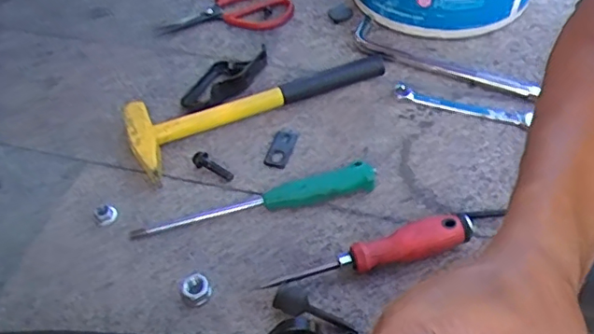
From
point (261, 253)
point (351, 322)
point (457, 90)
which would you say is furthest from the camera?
point (457, 90)

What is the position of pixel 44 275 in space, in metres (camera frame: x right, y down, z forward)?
(-0.239, 0.103, 0.550)

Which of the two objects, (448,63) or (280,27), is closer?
(448,63)

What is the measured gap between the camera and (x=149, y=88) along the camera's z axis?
2.312ft

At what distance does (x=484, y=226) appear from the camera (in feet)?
1.827

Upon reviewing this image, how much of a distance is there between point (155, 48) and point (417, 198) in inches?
15.15

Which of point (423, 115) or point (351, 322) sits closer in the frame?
point (351, 322)

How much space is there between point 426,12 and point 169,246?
415mm

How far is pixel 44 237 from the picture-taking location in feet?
1.892

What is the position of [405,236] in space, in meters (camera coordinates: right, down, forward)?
(0.100, 0.064, 0.533)

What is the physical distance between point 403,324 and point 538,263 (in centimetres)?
6.5

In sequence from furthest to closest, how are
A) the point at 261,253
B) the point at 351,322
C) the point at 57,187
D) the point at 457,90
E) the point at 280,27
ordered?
the point at 280,27, the point at 457,90, the point at 57,187, the point at 261,253, the point at 351,322

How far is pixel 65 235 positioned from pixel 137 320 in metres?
0.130

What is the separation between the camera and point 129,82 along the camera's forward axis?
69.7 cm

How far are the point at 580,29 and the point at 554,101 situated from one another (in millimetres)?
54

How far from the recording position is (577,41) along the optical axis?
13.36 inches

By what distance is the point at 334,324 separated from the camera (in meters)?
0.502

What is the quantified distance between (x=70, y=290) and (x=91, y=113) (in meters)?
0.226

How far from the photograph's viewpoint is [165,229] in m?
0.571

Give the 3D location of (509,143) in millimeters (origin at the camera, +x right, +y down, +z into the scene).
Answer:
(231, -26, 631)

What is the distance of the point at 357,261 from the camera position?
52.4 centimetres

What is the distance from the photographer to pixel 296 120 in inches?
26.19
